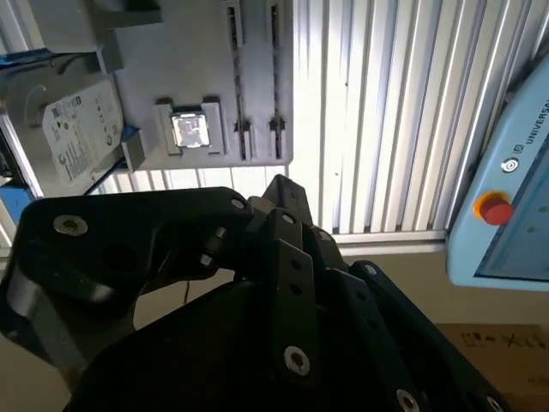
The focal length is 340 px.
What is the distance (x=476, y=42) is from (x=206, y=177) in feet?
0.995

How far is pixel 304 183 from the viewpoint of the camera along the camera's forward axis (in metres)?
0.393

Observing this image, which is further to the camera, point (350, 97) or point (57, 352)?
point (350, 97)

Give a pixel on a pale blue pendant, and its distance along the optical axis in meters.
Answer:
(515, 172), 0.352 meters

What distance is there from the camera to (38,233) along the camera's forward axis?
2.60 inches

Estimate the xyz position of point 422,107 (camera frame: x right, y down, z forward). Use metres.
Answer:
(0.154, -0.101, 0.348)

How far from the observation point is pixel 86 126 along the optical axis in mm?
276

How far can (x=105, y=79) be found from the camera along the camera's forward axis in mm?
306

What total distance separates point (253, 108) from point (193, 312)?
0.292 m

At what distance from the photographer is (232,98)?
0.333 m

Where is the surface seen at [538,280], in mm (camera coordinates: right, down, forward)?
(345, 98, 438)

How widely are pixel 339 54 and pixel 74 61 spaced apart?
22.8cm

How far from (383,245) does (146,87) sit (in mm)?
333

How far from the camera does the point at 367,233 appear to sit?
0.428 meters

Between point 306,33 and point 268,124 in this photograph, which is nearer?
point 306,33

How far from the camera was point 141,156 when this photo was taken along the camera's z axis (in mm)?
355

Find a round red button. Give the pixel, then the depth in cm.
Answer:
[491,209], 35.4 cm

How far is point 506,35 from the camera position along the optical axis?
0.314 m

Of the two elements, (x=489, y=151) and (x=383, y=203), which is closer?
(x=489, y=151)
